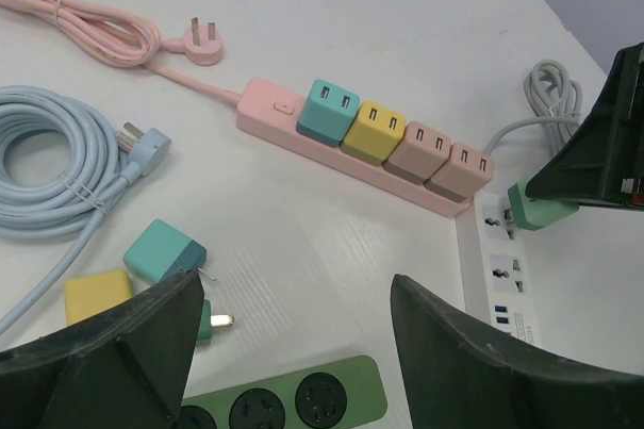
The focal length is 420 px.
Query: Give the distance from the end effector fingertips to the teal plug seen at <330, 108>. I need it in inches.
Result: Approximately 8.2 inches.
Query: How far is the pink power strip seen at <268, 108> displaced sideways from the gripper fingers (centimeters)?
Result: Best guess: 3.3 centimeters to the left.
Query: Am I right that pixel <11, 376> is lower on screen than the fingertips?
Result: Yes.
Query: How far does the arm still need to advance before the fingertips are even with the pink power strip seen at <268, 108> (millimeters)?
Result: 232 millimeters forward.
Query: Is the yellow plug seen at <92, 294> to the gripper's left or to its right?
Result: Left.
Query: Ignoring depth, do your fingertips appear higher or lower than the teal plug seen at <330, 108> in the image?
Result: The fingertips are lower in the image.
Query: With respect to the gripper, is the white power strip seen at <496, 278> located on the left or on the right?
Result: The answer is right.
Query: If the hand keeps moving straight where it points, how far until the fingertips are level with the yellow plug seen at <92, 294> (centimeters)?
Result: 5.7 centimeters from the fingertips.
